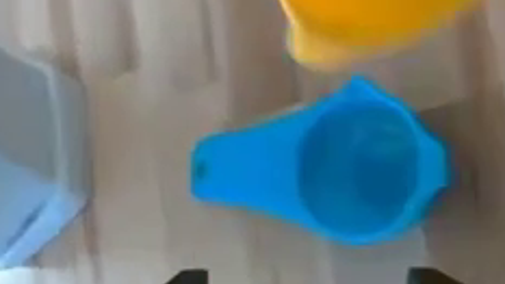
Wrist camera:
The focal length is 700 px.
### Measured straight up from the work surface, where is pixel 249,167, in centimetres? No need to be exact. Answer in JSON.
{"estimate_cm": 2}

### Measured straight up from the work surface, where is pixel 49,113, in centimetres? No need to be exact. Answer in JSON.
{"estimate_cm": 3}

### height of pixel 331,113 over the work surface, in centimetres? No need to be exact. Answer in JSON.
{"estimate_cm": 3}

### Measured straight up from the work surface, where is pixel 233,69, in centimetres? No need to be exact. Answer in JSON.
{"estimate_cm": 0}

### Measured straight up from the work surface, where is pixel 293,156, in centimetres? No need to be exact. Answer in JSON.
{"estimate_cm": 3}

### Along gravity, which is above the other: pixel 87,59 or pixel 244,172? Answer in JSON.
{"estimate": "pixel 244,172"}

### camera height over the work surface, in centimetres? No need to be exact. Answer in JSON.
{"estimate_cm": 29}

